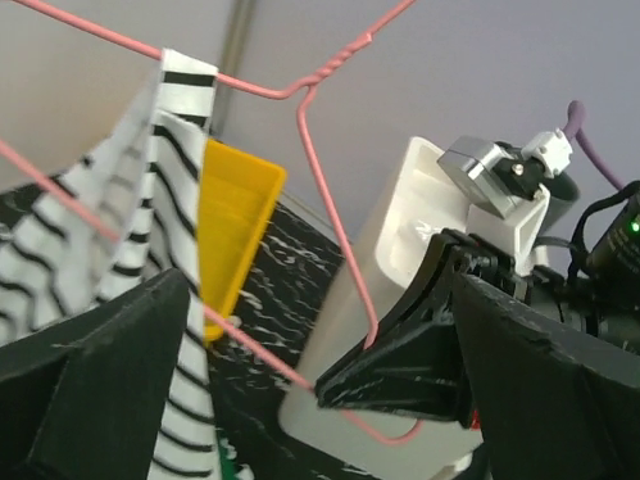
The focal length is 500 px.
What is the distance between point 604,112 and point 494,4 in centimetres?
21.1

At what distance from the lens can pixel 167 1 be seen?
0.735 m

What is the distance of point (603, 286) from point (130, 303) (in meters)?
0.273

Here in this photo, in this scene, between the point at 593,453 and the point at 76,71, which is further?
the point at 76,71

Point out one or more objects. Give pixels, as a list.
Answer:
- hanger [339,62]

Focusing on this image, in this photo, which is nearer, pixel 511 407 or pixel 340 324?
pixel 511 407

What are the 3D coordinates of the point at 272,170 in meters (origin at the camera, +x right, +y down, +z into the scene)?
(-0.081, -0.120, 0.851)

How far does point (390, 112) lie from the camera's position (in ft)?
2.694

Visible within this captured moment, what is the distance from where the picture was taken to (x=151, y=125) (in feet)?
0.750

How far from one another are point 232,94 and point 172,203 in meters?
0.773

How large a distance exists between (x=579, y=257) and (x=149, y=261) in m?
0.259

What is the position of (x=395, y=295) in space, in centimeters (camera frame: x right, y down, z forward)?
(6.4, 4.7, 42.4)

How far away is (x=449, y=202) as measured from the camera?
0.597 meters

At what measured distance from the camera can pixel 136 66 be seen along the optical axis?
763 mm

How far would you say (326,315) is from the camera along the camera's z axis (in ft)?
1.894

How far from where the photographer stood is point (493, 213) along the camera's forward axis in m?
0.285

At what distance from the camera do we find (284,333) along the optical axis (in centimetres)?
69.0

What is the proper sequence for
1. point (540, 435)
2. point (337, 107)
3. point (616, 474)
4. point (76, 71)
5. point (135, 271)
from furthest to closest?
point (337, 107), point (76, 71), point (135, 271), point (540, 435), point (616, 474)
